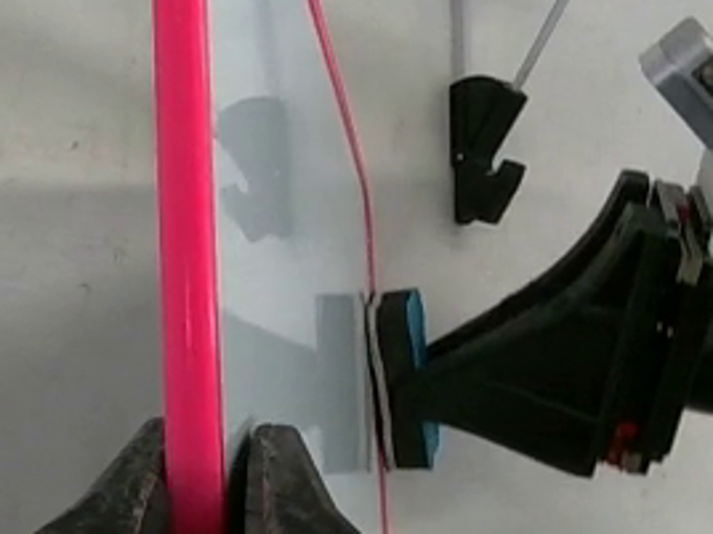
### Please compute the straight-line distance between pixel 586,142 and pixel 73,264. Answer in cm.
31.2

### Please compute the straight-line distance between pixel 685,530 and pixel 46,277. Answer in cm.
38.2

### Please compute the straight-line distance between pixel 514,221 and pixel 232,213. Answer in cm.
41.3

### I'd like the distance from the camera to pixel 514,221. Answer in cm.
53.9

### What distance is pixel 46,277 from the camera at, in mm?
379

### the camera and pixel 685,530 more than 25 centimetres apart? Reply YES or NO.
YES

